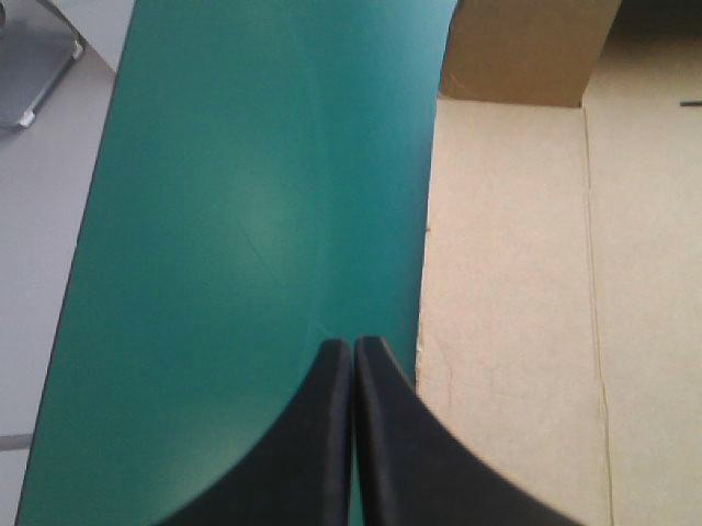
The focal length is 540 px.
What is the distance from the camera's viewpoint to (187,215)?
1.322 feet

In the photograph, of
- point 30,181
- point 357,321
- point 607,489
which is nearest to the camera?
point 607,489

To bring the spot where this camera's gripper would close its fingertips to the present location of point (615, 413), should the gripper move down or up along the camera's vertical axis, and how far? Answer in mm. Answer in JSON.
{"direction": "down", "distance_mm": 63}

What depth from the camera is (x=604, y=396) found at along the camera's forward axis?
294mm

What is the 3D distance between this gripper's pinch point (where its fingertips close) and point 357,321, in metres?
0.221

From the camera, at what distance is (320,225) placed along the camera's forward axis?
1.229 ft

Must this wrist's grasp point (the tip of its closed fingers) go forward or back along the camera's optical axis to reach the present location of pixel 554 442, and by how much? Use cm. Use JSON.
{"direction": "forward", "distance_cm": 16.9}

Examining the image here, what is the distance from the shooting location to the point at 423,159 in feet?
1.245

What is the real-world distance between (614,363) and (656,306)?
4.1cm

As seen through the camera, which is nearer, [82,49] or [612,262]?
[612,262]

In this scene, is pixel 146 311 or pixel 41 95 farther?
pixel 41 95

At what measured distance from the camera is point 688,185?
33.3cm

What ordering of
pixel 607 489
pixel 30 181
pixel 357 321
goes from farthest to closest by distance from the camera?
pixel 30 181 → pixel 357 321 → pixel 607 489

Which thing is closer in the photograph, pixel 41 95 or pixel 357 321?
pixel 357 321

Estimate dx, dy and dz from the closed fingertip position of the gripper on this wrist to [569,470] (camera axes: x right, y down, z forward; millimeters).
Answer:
(114, 90, 163)

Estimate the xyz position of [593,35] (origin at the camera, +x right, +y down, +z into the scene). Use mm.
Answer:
(145, -118, 322)

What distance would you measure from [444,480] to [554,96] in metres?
0.347

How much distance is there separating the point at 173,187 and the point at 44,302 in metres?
1.156

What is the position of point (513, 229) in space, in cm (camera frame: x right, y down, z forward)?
(10.6, -0.4, 34.4)

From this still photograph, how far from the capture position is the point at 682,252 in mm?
316

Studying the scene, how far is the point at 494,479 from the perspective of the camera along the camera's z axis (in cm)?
6.7

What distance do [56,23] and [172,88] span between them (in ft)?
5.420

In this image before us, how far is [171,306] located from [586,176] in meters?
0.287

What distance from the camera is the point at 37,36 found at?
1.785 meters

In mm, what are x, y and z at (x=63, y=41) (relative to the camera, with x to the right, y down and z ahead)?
(-902, -622, 1745)

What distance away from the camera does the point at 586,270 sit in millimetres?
324

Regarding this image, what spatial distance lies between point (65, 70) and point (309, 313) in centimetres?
169.8
